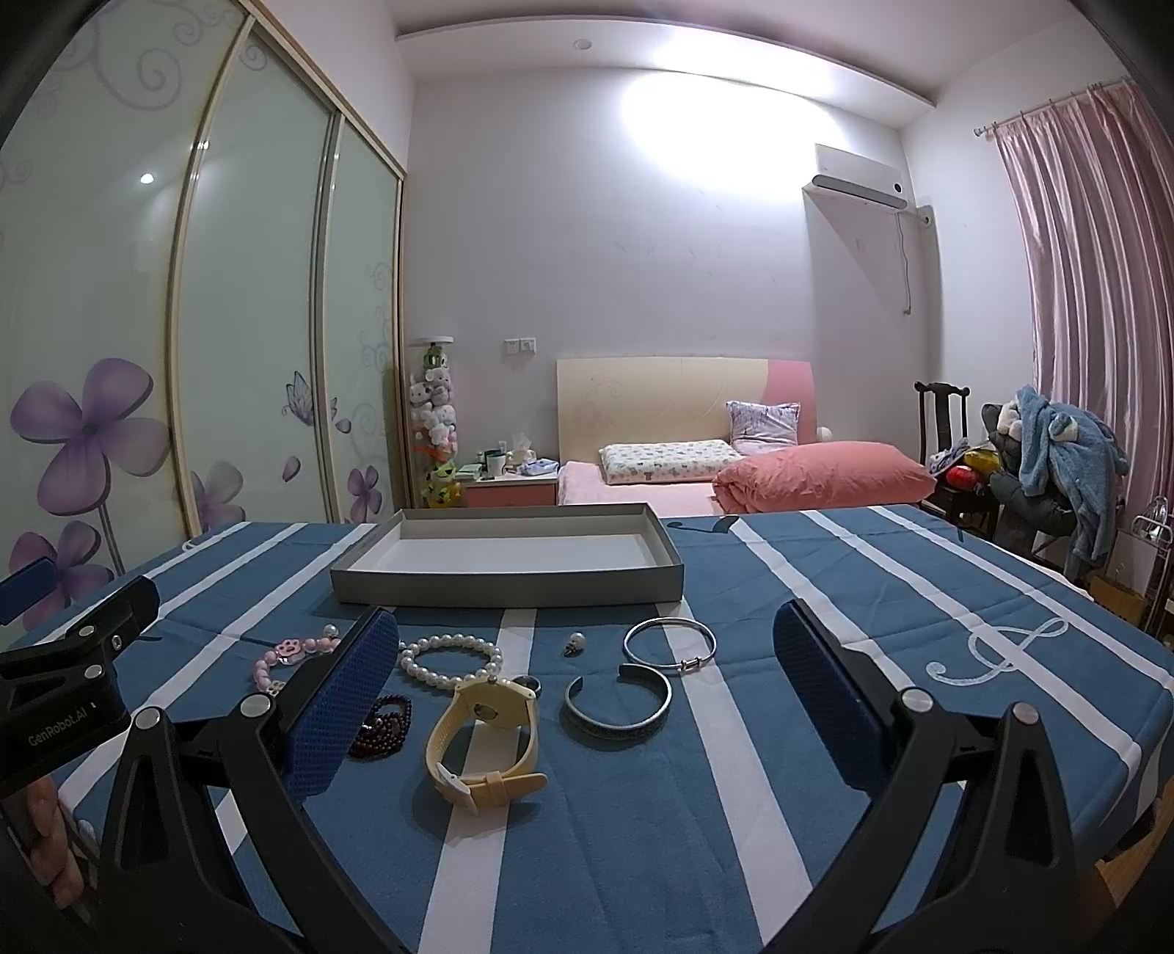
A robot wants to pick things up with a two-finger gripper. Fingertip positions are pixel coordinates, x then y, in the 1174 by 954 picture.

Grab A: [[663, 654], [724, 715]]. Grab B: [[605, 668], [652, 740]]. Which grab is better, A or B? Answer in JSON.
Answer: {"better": "B", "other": "misses"}

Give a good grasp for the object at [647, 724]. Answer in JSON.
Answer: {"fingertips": [[548, 701], [689, 701]]}

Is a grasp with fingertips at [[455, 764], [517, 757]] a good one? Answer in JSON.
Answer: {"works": false, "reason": "too_narrow"}

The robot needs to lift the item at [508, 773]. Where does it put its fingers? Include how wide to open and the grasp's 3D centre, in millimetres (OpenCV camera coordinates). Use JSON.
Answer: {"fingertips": [[413, 756], [560, 751]], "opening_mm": 78, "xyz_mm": [-52, 144, 197]}

